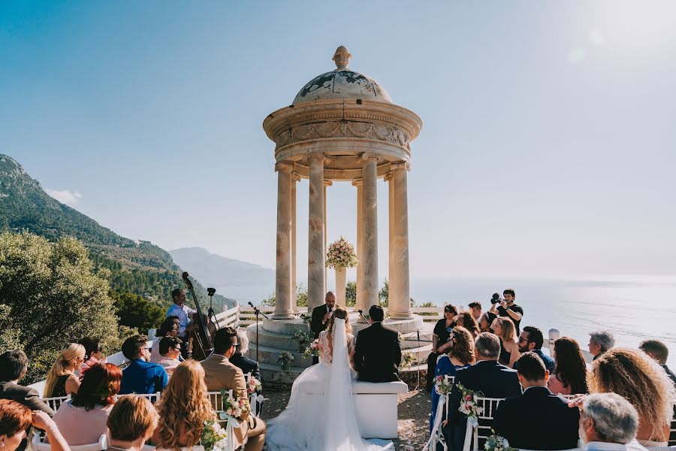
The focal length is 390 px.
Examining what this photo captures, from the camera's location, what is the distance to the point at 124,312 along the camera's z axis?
62.0 meters

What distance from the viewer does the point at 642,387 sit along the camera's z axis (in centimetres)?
451

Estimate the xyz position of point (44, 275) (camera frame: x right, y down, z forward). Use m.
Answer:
(-25.00, 4.26, 33.44)

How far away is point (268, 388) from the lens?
13.6 metres

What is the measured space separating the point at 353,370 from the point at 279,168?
11.1 metres

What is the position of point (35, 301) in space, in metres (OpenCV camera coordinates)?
(-25.46, 6.42, 33.03)

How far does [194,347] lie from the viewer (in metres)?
12.2

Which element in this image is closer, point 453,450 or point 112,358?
point 453,450

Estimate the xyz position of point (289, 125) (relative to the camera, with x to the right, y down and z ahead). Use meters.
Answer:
(-2.14, -4.44, 17.36)

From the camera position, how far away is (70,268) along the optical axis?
3553cm

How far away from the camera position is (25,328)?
32.8 m

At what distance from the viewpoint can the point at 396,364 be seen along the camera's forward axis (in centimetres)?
948

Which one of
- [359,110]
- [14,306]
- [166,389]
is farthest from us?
[14,306]

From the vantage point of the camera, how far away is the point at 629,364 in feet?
15.2

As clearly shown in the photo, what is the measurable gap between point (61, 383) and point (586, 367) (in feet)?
28.3

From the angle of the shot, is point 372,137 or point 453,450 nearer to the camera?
point 453,450

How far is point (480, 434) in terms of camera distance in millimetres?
6422

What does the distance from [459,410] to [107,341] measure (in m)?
39.8

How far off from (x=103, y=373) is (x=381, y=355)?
586 cm

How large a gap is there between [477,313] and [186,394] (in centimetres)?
1036

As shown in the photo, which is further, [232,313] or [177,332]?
[232,313]

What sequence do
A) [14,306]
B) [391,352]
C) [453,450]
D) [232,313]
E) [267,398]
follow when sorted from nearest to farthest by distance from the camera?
[453,450]
[391,352]
[267,398]
[232,313]
[14,306]

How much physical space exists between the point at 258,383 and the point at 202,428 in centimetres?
213
